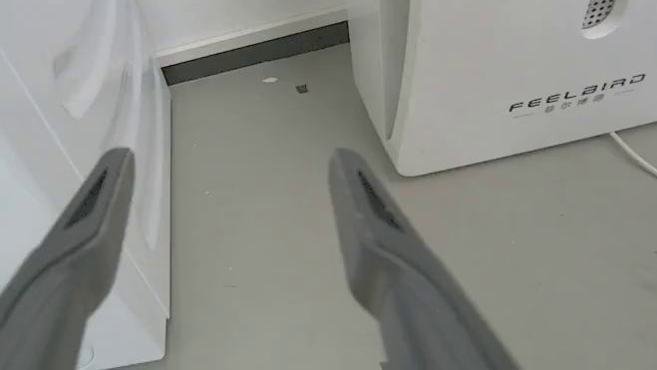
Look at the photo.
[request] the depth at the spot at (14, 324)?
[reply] 2.5 in.
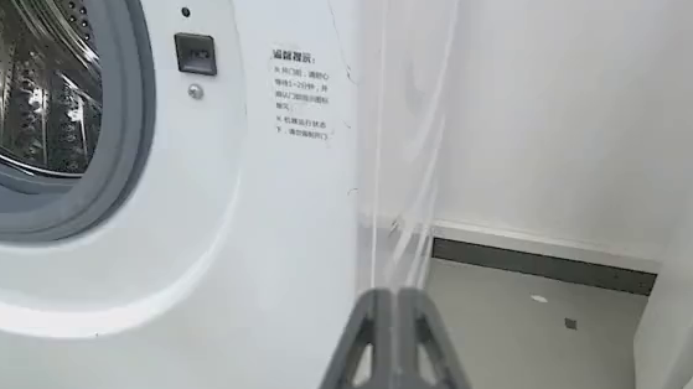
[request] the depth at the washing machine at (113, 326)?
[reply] 18.8 in.
